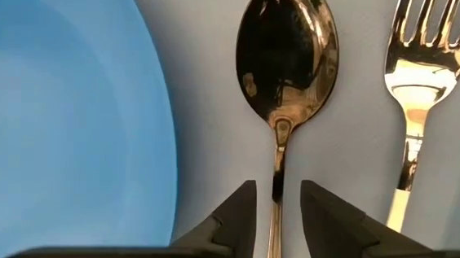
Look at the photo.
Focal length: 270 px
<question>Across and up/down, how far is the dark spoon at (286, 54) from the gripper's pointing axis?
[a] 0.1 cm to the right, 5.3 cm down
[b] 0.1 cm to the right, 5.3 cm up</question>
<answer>b</answer>
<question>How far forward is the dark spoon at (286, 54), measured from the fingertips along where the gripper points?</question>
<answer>1.4 cm</answer>
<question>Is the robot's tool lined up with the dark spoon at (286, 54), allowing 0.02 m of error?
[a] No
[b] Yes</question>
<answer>a</answer>
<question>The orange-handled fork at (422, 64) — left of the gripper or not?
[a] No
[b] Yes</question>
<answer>a</answer>
